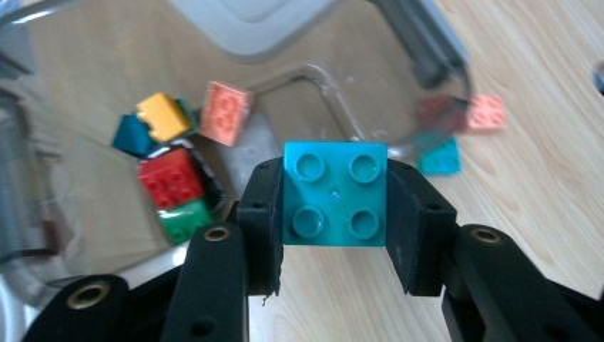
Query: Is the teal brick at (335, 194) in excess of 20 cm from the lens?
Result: No
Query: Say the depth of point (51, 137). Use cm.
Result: 28.5 cm
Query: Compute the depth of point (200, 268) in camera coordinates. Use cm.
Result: 6.1 cm
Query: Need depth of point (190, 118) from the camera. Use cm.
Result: 25.6 cm
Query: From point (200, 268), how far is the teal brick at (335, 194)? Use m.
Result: 0.054 m
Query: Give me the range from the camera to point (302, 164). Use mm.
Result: 106 mm
